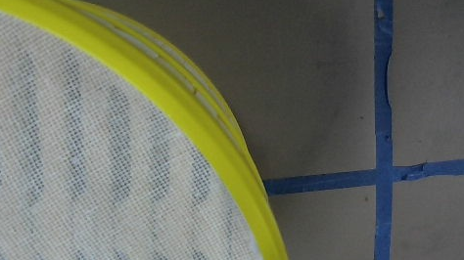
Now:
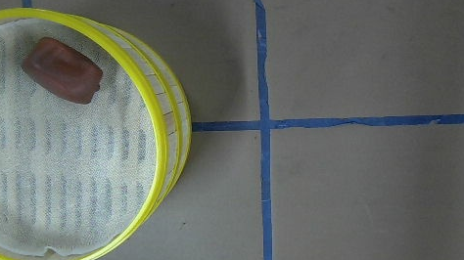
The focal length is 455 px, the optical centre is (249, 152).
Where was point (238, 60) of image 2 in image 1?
[339, 62]
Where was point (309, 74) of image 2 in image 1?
out of view
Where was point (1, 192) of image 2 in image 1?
out of view
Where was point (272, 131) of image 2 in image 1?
[396, 185]
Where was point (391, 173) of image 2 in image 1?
out of view
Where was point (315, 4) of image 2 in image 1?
out of view
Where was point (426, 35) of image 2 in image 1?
out of view
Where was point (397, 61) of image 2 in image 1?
out of view
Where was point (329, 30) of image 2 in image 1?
out of view
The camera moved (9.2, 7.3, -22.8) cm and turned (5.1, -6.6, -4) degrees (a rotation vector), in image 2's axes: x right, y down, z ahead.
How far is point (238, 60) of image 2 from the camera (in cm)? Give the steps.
Same point in image 1: (339, 62)
Lens distortion: small
Corrected for the turn = (339, 62) rotated by (-5.1, 6.6, 4) degrees = (398, 110)
Disparity in x = 398 − 238 = 160 px
Pixels from centre = 398 − 249 = 149 px
Depth = (focal length × move right − pixels from centre × move ahead) / disparity = (455 × 9.2 − 149 × (-22.8)) / 160 = (4186 − (-3397.2)) / 160 = 7583.2 / 160 = 47.4 cm
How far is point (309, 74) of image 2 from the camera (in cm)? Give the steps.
Same point in image 1: out of view, so can't triangulate
Depth ≈ 47.2 cm
